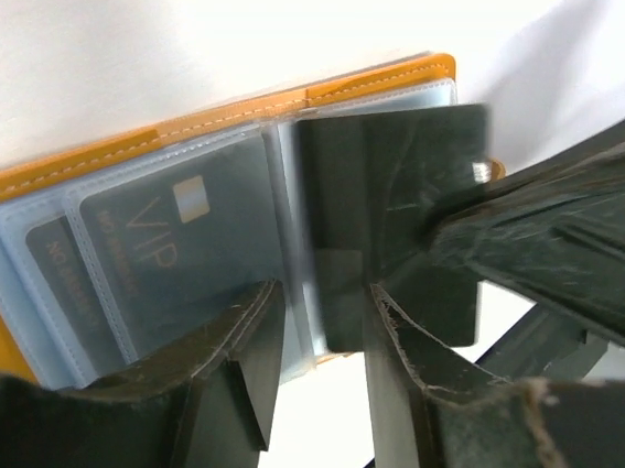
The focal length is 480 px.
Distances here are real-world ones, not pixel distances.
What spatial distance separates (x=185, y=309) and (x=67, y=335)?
30 millimetres

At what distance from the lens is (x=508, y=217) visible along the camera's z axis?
0.127 metres

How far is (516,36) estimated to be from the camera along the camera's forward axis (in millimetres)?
188

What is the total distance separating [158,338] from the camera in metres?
0.133

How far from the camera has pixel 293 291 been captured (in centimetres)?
15.7

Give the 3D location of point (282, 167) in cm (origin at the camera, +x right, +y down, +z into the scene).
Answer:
(-0.8, -1.9, 13.8)

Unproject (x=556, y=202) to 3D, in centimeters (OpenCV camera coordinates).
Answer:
(6.5, -0.8, 12.3)

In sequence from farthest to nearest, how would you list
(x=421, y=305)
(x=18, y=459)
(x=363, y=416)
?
1. (x=363, y=416)
2. (x=421, y=305)
3. (x=18, y=459)

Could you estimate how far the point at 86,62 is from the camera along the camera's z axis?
0.353 ft

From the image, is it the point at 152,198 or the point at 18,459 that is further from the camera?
the point at 152,198

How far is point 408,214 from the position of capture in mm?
143

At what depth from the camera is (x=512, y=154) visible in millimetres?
216

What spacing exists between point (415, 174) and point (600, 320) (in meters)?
0.068

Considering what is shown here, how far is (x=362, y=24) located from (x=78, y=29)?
7.9cm

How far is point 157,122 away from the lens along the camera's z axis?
121 millimetres

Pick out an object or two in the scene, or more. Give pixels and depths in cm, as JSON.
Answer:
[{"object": "dark VIP card", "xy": [170, 243], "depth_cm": 12.7}]

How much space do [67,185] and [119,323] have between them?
38 millimetres

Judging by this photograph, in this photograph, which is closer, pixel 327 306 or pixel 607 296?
pixel 607 296
